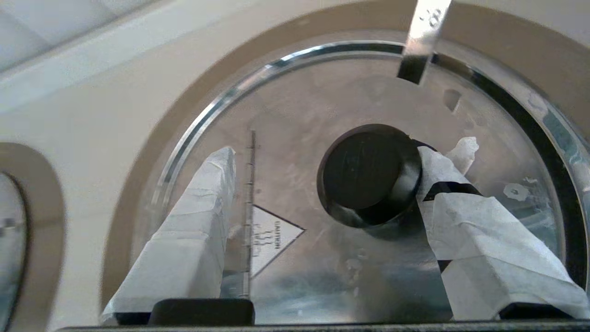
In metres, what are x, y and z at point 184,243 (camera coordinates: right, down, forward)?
(-0.029, 0.020, 0.077)

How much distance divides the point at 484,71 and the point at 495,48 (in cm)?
2.2

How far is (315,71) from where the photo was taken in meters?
0.213

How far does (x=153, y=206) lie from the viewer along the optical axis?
0.206 meters

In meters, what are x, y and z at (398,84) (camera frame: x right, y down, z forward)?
(0.064, -0.052, 0.186)

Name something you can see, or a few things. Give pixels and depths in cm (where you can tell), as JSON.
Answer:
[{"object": "stainless lid", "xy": [322, 115], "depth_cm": 19.5}, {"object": "caution triangle", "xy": [271, 235]}]

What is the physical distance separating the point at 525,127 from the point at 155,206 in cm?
22.7

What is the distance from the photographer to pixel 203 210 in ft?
0.291

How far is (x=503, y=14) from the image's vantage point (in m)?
0.180

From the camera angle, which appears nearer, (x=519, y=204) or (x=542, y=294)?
(x=542, y=294)

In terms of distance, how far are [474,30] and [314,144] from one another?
0.123 meters

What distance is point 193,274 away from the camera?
0.069 m

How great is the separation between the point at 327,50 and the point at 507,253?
178mm

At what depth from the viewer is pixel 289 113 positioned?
0.204 metres

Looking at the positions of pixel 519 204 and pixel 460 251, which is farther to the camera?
pixel 519 204

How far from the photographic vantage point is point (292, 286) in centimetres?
15.3

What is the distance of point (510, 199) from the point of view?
5.47 inches

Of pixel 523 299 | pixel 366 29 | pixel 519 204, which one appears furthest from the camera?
pixel 366 29
